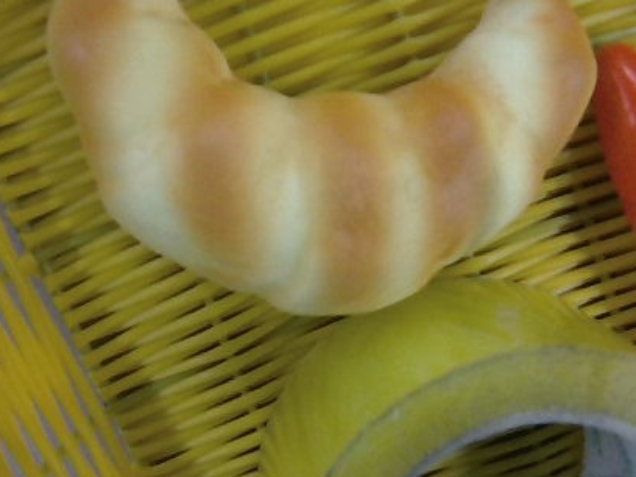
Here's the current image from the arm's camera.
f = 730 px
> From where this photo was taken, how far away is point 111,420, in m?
0.192 metres
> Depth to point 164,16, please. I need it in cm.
14.8 centimetres
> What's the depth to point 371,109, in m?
0.151 metres
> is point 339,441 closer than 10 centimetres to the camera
No
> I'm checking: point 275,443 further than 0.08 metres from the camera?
Yes
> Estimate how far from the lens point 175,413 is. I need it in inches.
7.6 inches
